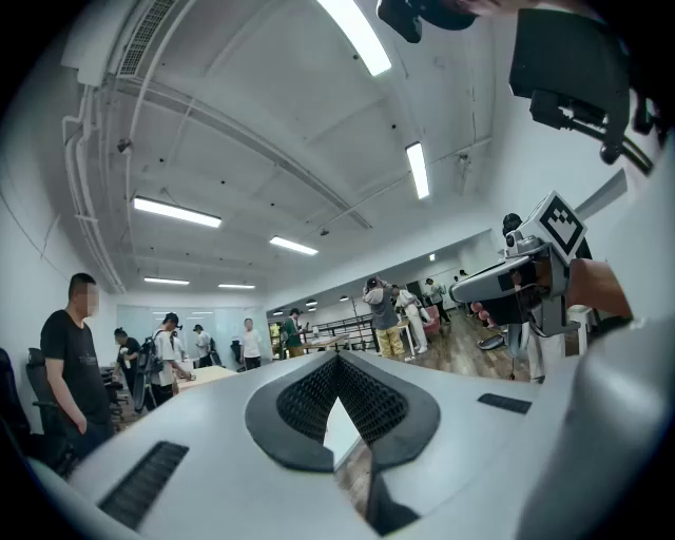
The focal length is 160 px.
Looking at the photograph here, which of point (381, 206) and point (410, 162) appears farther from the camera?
point (381, 206)

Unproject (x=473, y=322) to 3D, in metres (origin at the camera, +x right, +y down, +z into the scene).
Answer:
(3.984, 1.417, 3.688)

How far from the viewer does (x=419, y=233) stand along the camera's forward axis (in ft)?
11.462

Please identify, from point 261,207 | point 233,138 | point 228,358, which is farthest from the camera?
point 228,358

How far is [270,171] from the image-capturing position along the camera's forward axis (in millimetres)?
2208

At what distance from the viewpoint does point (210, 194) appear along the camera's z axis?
7.309ft

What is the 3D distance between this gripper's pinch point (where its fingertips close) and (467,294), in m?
0.166

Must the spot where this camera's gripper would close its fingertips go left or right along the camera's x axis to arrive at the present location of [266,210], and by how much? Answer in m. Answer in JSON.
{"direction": "left", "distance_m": 1.456}

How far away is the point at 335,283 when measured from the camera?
4.657 m

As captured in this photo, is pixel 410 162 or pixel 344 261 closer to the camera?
pixel 410 162

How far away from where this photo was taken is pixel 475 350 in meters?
2.105

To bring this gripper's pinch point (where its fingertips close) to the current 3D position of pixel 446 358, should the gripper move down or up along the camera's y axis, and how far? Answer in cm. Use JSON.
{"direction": "down", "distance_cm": 147.3}

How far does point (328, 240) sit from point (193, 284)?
15.487 feet

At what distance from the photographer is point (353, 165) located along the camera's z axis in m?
2.295

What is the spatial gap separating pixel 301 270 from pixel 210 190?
3669 millimetres

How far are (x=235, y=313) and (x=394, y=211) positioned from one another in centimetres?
631.6

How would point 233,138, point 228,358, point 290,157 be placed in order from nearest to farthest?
point 233,138, point 290,157, point 228,358

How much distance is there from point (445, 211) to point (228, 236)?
528.2cm

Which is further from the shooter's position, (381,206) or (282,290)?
(282,290)

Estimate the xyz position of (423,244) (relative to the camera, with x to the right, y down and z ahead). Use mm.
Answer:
(2059, -689, 3439)

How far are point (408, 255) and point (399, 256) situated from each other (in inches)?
9.11

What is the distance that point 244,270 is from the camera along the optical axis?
5460mm

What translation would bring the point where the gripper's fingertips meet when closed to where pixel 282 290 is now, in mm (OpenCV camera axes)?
(-2064, 607, 5840)

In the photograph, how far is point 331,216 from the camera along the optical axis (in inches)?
149.02

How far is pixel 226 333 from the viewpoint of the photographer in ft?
15.798

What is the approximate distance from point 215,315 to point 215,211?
3.847m

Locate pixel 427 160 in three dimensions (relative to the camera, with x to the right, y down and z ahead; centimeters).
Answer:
(164.8, -202.2, 227.8)
